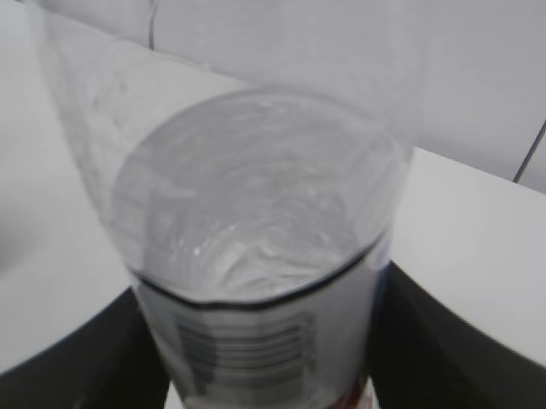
Say the depth of pixel [454, 187].
A: 161mm
B: 322mm
C: 647mm
-> B
Estimate, in the real 3D scene, the distance from pixel [427, 254] to pixel [531, 169].
A: 412mm
B: 663mm
C: 256mm
D: 159mm
-> D
Guess how far pixel [21, 384] is from the lens.
A: 548mm
B: 130mm
C: 267mm
D: 63mm
-> D
Give me the range from the camera to pixel [473, 95].
A: 343mm
B: 207mm
C: 567mm
D: 938mm
-> A
what depth is pixel [427, 254] at
A: 257mm
B: 538mm
C: 59mm
D: 123mm
-> A
i need the depth for pixel [531, 169]
A: 348mm
B: 165mm
C: 78mm
-> A
Pixel [487, 195] or pixel [373, 297]: which one is nearer the camera?
A: pixel [487, 195]
B: pixel [373, 297]
-> B
Please estimate how far pixel [373, 297] lies from pixel [487, 195].
A: 82mm
B: 176mm
C: 120mm
D: 258mm
-> D
